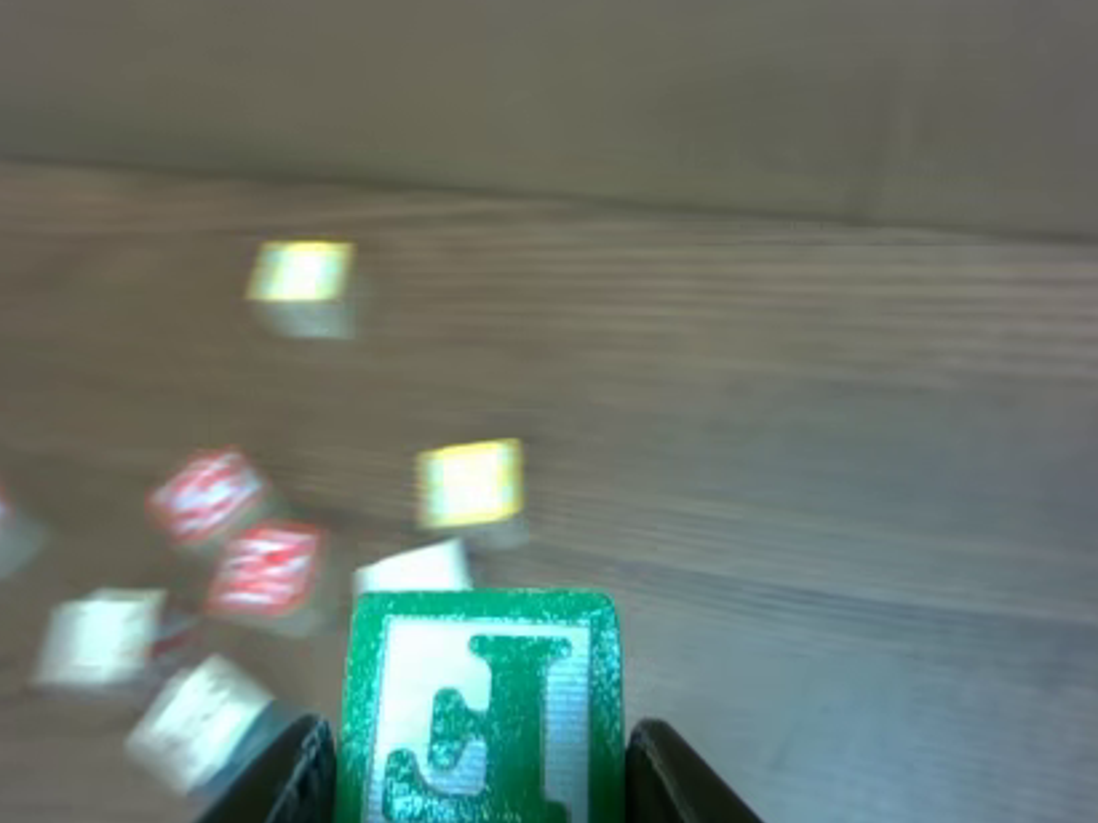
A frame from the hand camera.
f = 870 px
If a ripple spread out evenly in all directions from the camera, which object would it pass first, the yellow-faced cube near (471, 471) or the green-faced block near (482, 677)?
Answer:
the green-faced block
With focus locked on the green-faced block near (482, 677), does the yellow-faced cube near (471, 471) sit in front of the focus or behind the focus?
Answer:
behind the focus
